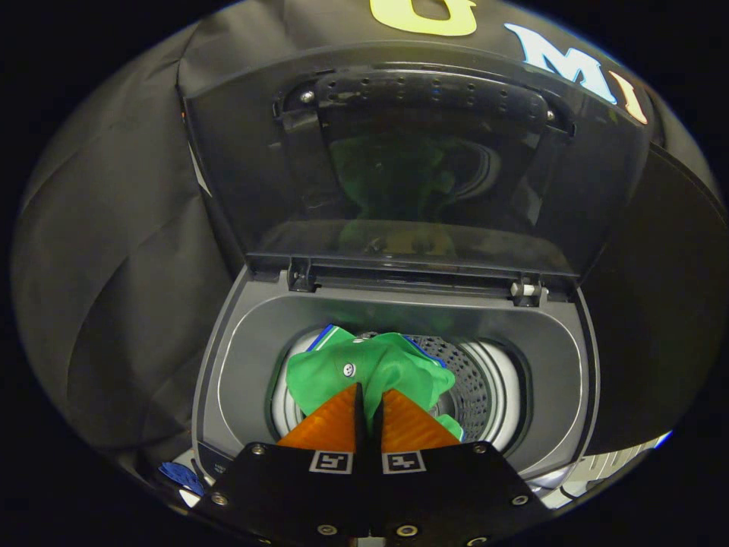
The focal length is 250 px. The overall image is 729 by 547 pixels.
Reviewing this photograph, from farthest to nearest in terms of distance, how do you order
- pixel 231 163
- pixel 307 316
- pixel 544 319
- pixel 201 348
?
1. pixel 201 348
2. pixel 307 316
3. pixel 544 319
4. pixel 231 163

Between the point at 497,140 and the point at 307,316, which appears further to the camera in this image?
the point at 307,316

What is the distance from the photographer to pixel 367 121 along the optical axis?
137 millimetres

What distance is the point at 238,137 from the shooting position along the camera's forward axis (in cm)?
15.3

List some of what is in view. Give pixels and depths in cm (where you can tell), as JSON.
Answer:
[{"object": "grey top-loading washing machine", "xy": [240, 365], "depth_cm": 21.1}, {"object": "perforated steel drum", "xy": [471, 380]}, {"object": "green garment", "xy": [384, 368], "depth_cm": 14.0}]

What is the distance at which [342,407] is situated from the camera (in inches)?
4.20

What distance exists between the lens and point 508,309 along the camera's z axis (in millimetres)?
212

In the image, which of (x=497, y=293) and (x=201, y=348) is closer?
(x=497, y=293)

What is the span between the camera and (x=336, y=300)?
9.64 inches

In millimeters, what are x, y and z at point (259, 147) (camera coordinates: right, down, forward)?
(-85, -116, 161)

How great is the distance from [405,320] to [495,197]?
16.1 centimetres

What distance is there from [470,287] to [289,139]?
0.228 meters

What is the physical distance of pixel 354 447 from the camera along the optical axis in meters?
0.071

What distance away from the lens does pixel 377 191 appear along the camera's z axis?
188 mm

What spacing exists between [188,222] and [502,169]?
25.40 inches

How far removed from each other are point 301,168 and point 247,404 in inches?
10.05

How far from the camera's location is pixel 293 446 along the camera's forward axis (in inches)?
2.78

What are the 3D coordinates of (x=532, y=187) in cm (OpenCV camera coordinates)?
(13.0, -8.0, 15.1)
